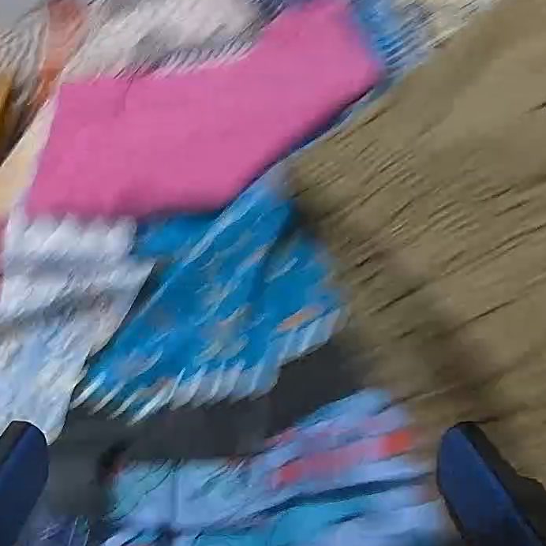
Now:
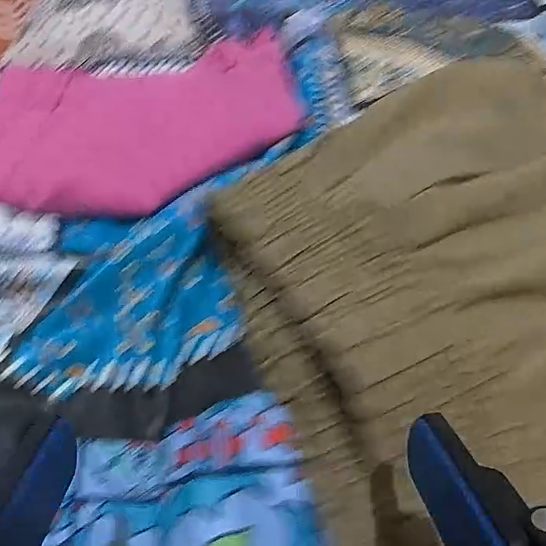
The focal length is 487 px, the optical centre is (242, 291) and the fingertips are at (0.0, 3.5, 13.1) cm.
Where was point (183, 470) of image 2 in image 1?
[284, 493]
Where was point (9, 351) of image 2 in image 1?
[87, 371]
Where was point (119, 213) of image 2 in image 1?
[197, 206]
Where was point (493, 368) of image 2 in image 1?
out of view
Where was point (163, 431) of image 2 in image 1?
[262, 446]
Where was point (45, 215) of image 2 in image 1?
[118, 221]
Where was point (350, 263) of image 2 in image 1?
[459, 210]
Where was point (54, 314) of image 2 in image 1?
[133, 324]
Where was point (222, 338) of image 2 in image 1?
[323, 328]
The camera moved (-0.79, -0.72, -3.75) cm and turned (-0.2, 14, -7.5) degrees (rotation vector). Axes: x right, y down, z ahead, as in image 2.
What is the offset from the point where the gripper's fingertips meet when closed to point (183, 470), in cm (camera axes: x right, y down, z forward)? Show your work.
Match in image 1: (284, 493)
Lens distortion: too large to triangulate
Depth by eye: about 18.0 cm
Right of the camera: about -2.3 cm
Down from the camera: about 7.0 cm
From the fingertips = (right, down, depth) - fingertips = (-2.3, 7.0, 18.0) - (0.0, 3.5, 13.1) = (-2.3, 3.5, 4.9) cm
Between the fingers? no
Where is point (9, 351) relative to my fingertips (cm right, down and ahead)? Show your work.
Match in image 1: (87, 371)
Lens distortion: too large to triangulate
Depth by eye: about 24.1 cm
Right of the camera: about -12.6 cm
Down from the camera: about 3.3 cm
From the fingertips = (right, down, depth) - fingertips = (-12.6, 3.3, 24.1) - (0.0, 3.5, 13.1) = (-12.6, -0.2, 11.0) cm
Between the fingers? no
